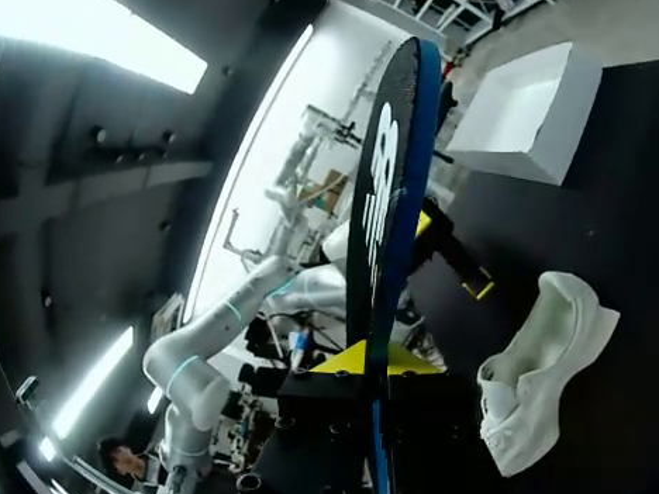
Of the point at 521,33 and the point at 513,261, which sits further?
the point at 521,33

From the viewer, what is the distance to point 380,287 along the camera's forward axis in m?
0.083

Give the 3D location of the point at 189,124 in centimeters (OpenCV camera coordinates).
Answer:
(-214.9, -175.7, 382.7)

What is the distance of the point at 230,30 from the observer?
324.7 centimetres

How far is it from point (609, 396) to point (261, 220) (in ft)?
16.488

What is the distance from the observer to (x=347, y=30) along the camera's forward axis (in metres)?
3.936

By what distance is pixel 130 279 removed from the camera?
12.495 ft

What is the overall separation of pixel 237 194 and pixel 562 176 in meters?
4.956

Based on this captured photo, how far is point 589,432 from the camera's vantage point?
19.0 cm

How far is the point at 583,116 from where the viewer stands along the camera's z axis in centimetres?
35.4

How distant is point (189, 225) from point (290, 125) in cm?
247.0

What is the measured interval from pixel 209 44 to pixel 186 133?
1355mm

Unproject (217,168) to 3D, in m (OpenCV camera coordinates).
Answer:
(-1.933, -1.297, 4.699)

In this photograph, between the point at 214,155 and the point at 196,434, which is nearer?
the point at 196,434

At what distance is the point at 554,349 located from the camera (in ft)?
0.906

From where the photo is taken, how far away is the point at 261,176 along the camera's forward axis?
4763 mm

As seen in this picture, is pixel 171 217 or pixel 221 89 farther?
pixel 171 217
